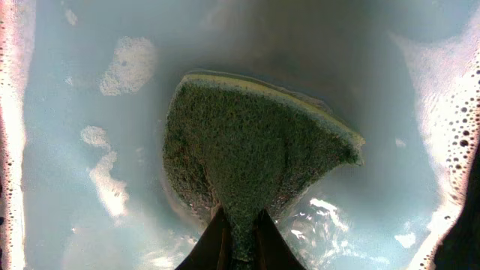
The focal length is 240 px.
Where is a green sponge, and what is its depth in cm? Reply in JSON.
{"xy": [257, 141], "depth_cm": 8.2}
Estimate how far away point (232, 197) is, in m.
0.08
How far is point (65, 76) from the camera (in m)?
0.09
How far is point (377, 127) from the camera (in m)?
0.09
